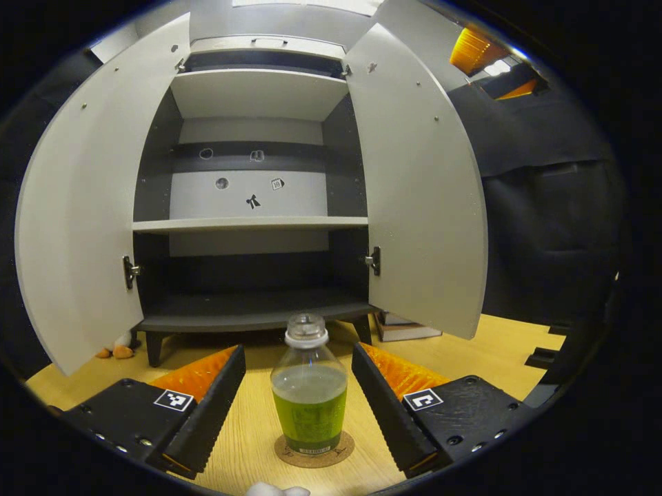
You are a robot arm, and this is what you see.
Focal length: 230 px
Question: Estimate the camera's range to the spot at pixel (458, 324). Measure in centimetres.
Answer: 24.9 centimetres

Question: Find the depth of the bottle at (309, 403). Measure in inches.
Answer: 4.3 inches

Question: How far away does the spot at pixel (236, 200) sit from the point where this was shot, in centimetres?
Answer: 58.1 centimetres

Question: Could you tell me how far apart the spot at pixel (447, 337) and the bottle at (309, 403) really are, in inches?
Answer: 20.3 inches

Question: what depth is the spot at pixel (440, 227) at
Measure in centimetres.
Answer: 28.3 centimetres

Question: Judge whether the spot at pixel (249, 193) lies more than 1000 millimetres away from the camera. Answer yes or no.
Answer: No

